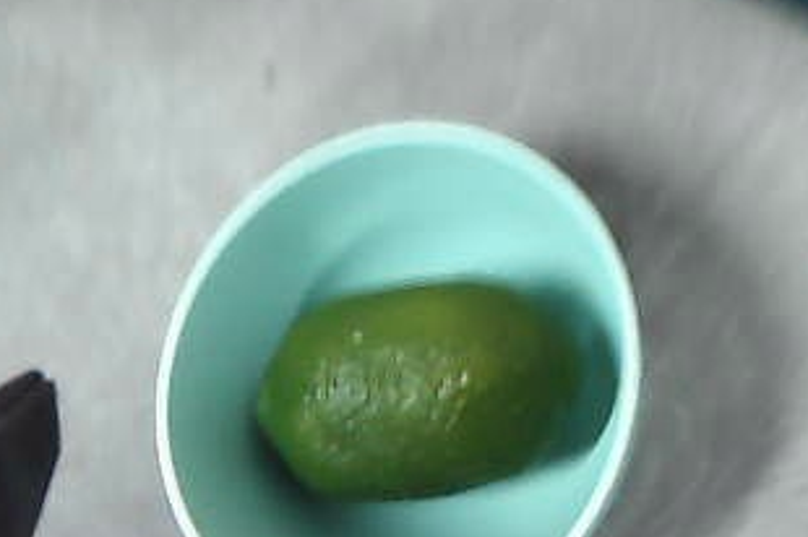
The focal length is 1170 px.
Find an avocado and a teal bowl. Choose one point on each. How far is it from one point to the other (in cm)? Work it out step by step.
Avocado: pixel (418, 387), depth ~ 26.8 cm
Teal bowl: pixel (220, 363), depth ~ 29.4 cm
Offset across the image ~ 5.1 cm
Depth offset = 29.4 - 26.8 = 2.6 cm
Total distance = sqrt(offset across the image**2 + depth offset**2) = sqrt(5.1**2 + 2.6**2) = 5.7 cm
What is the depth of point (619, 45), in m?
0.343
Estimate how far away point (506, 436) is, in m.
0.271
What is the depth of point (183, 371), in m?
0.284
